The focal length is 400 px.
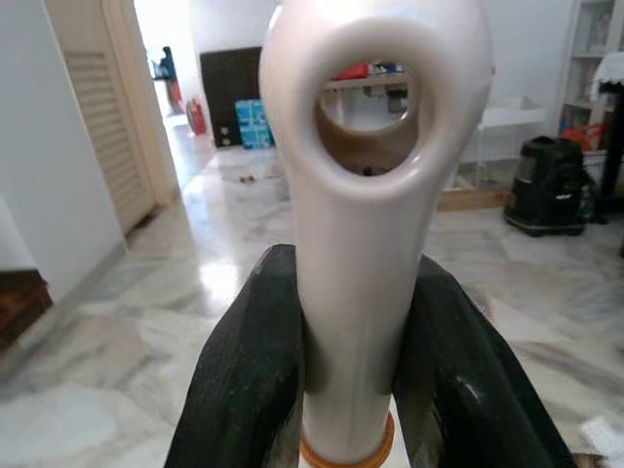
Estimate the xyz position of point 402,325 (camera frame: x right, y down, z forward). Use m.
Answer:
(0.016, 0.017, 0.071)

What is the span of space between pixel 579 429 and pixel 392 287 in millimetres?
1088

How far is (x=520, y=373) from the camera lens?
6.3 cm

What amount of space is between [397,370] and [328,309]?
26mm

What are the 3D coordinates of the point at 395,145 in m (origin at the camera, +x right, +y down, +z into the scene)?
(0.013, -0.014, 0.063)

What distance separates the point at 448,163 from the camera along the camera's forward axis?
0.060 m

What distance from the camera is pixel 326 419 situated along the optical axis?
85 millimetres

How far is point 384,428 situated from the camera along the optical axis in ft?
0.315

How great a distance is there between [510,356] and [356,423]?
0.037 metres

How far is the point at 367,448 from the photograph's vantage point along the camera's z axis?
0.308ft

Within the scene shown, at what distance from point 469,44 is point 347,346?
0.052 meters

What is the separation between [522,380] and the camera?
0.062 metres

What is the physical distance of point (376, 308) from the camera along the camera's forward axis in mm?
64

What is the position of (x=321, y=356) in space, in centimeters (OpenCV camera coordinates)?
(0.1, 2.3, 7.2)

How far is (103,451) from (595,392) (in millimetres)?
1163

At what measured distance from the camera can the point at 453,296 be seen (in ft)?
0.240

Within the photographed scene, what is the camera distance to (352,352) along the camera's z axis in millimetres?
70
